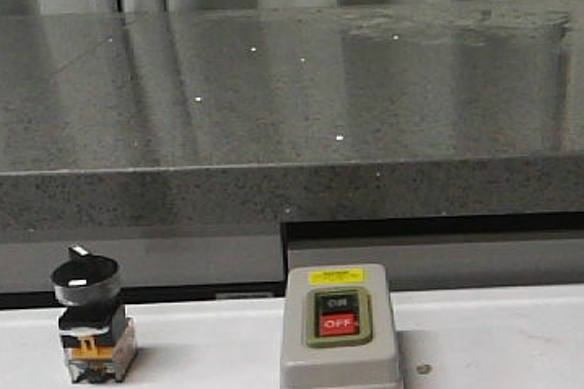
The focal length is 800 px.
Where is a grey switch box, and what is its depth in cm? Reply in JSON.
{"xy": [342, 365], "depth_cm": 37.8}
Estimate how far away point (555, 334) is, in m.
0.486
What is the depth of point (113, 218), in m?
0.504
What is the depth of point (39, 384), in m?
0.453
